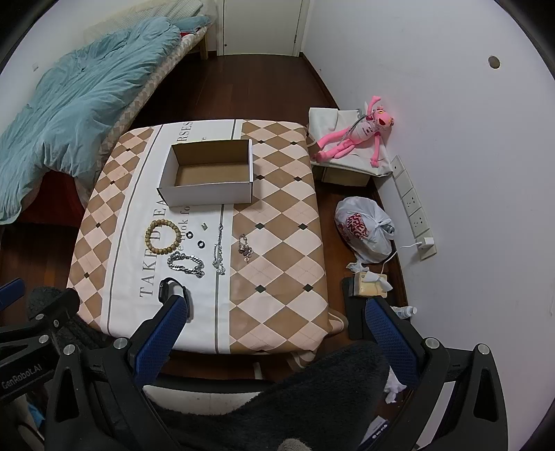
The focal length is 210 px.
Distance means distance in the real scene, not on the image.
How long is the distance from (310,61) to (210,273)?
2.244 m

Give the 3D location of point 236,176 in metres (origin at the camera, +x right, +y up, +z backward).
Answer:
(-0.086, 0.131, -0.454)

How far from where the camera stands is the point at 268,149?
50.0 centimetres

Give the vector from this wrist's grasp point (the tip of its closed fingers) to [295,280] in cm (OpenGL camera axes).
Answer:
(3.3, -4.2, -24.6)

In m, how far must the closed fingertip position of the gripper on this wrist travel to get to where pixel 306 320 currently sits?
0.250

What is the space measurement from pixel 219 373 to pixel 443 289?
0.842 metres

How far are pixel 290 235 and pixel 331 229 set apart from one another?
56.0 centimetres

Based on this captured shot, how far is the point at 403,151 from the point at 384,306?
869mm

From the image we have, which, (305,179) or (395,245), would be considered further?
(395,245)

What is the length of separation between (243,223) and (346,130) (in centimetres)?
79.2

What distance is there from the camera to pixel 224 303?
34.7cm

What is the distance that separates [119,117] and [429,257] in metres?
1.239

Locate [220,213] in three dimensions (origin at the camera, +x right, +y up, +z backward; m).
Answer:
(-0.110, 0.044, -0.415)

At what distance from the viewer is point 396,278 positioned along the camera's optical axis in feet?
2.657

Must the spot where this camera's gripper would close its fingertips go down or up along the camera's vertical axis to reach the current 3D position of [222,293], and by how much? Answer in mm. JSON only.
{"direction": "down", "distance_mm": 63}

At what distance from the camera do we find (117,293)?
323 mm

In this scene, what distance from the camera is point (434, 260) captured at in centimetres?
60.3

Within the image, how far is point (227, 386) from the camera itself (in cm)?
31.7

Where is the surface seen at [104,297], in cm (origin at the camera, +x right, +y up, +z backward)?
(-34.3, -12.4, -31.4)

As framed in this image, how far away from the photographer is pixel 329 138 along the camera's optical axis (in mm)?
878

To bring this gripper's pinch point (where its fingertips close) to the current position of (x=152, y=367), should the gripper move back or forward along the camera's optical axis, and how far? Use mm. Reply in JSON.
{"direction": "back", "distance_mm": 65}

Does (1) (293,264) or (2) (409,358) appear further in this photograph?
(1) (293,264)

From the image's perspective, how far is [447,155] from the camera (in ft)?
1.622

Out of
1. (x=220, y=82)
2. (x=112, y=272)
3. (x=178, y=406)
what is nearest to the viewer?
(x=178, y=406)

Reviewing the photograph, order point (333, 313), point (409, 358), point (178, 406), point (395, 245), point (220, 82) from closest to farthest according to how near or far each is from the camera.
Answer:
point (409, 358) < point (178, 406) < point (333, 313) < point (395, 245) < point (220, 82)

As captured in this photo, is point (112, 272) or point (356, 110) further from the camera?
point (356, 110)

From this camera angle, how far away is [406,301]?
0.750 metres
